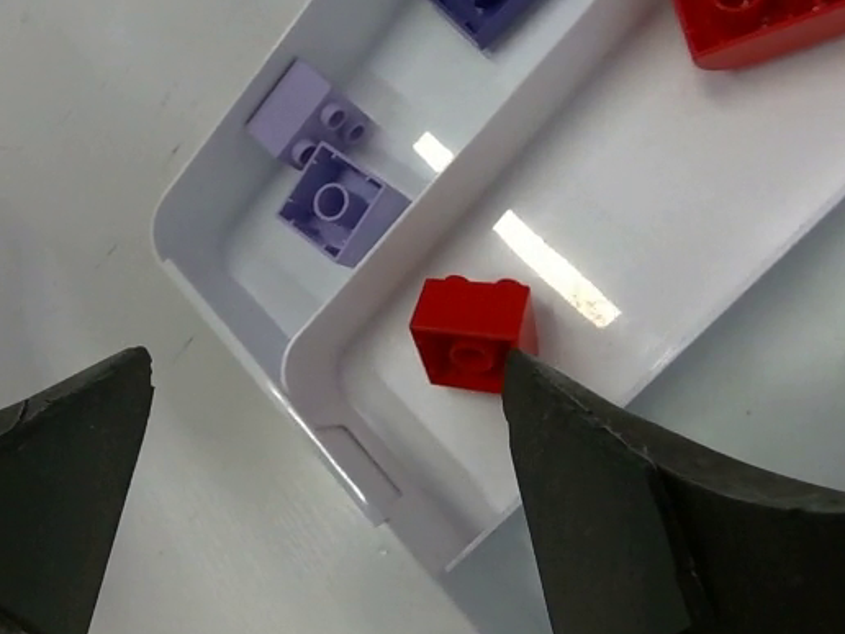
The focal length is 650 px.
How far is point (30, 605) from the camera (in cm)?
9.5
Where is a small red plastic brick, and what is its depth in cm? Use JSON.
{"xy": [474, 333], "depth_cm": 18.0}
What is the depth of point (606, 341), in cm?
19.7
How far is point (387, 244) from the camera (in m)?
0.197
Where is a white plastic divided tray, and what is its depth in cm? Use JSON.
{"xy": [408, 67], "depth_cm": 24.0}
